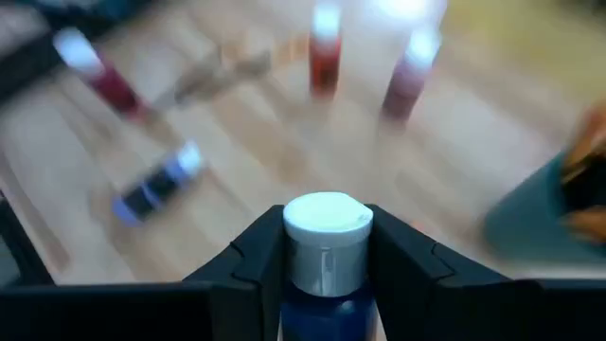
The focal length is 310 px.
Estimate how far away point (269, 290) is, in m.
0.072
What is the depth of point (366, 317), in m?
0.089
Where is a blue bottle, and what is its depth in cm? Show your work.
Location: (329, 309)
Edges: (289, 266), (365, 266)
Apparent size = 365 − 289 = 76 px
True size ≈ 2.2 cm
Distance from the camera = focal length × true size ÷ apparent size = 310 × 2.2 ÷ 76 = 9.0 cm
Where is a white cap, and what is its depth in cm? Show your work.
Location: (77, 51)
Edges: (66, 63), (91, 44)
Apparent size = √((91 − 66)² + (63 − 44)²) = 31 px
True size ≈ 2.9 cm
Distance from the camera = focal length × true size ÷ apparent size = 310 × 2.9 ÷ 31 = 29.0 cm
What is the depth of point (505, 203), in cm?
25.7
